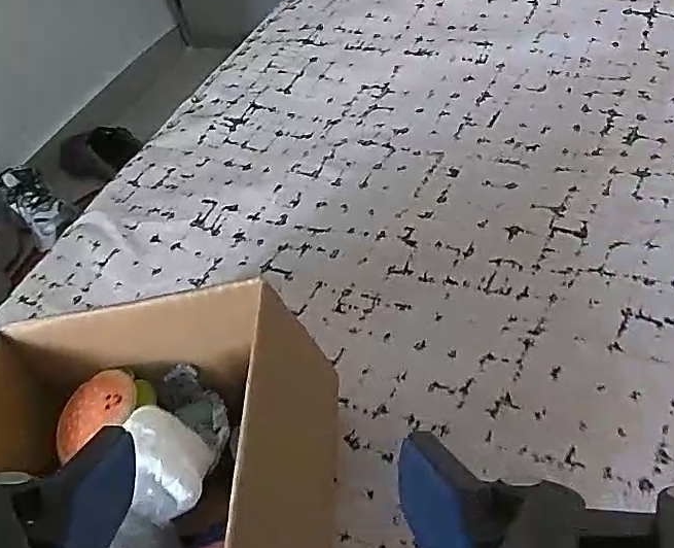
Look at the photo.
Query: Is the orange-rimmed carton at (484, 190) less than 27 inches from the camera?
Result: I'd need a view that shows the orange-rimmed carton, and this one doesn't.
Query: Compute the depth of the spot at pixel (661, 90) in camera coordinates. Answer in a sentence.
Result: In this image, the depth of the spot at pixel (661, 90) is roughly 18.7 inches.
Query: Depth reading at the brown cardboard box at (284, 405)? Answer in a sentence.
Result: The brown cardboard box at (284, 405) sits 11.8 inches from the camera.
